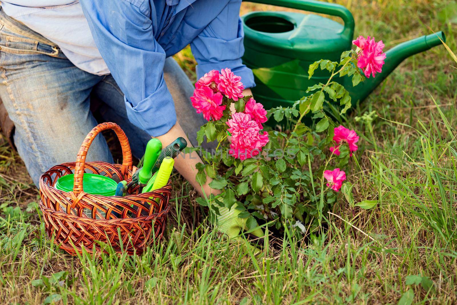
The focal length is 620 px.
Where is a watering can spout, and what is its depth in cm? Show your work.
Pixel: (395, 62)
Endpoints: (351, 96), (441, 31)
Apparent span = sqrt((441 - 351)^2 + (96 - 31)^2) = 111 px
True span ≈ 27.6 cm
Distance from the camera = focal length * true span / apparent span = 620 * 27.6 / 111 = 154.2 cm
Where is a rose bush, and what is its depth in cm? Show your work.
Pixel: (276, 154)
Endpoints: (202, 205), (384, 58)
Apparent span = sqrt((384 - 202)^2 + (205 - 58)^2) = 234 px
True span ≈ 48.5 cm
Distance from the camera = focal length * true span / apparent span = 620 * 48.5 / 234 = 128.5 cm
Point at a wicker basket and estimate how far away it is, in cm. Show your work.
Pixel: (104, 211)
Endpoints: (40, 189), (165, 223)
Apparent span = sqrt((165 - 40)^2 + (223 - 189)^2) = 130 px
True span ≈ 25.0 cm
Distance from the camera = focal length * true span / apparent span = 620 * 25.0 / 130 = 119.2 cm
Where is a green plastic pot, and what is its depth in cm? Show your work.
Pixel: (89, 184)
Endpoints: (56, 182), (116, 186)
Apparent span = sqrt((116 - 56)^2 + (186 - 182)^2) = 60 px
True span ≈ 12.2 cm
Distance from the camera = focal length * true span / apparent span = 620 * 12.2 / 60 = 126.1 cm
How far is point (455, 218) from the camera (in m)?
1.247
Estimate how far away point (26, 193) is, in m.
1.535
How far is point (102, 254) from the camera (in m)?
1.193
